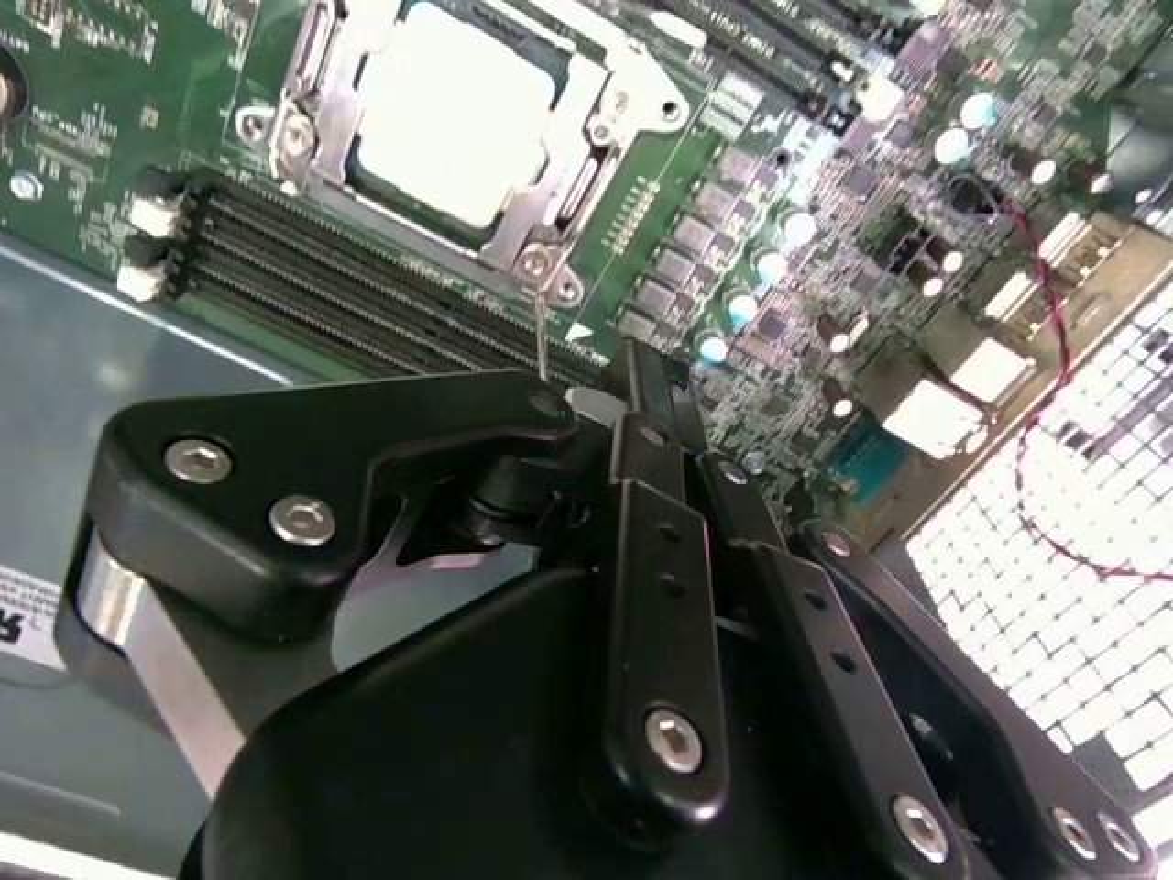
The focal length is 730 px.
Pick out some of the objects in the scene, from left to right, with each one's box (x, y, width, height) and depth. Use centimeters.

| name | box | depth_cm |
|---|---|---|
| green motherboard | [0, 0, 1173, 506] | 19.5 |
| black RAM slot | [203, 183, 391, 202] | 20.2 |
| cylindrical capacitor | [696, 328, 33, 37] | 21.0 |
| cylindrical capacitor | [724, 288, 35, 40] | 20.3 |
| cylindrical capacitor | [753, 249, 35, 37] | 19.7 |
| cylindrical capacitor | [779, 209, 38, 39] | 19.1 |
| cylindrical capacitor | [816, 314, 34, 40] | 20.7 |
| cylindrical capacitor | [821, 378, 33, 42] | 21.5 |
| cylindrical capacitor | [905, 260, 39, 37] | 19.5 |
| cylindrical capacitor | [926, 235, 38, 40] | 19.1 |
| cylindrical capacitor | [933, 126, 38, 41] | 18.0 |
| cylindrical capacitor | [951, 92, 46, 40] | 17.6 |
| cylindrical capacitor | [1006, 147, 53, 40] | 18.0 |
| red wire | [1008, 205, 165, 378] | 19.1 |
| cylindrical capacitor | [1065, 160, 49, 36] | 18.3 |

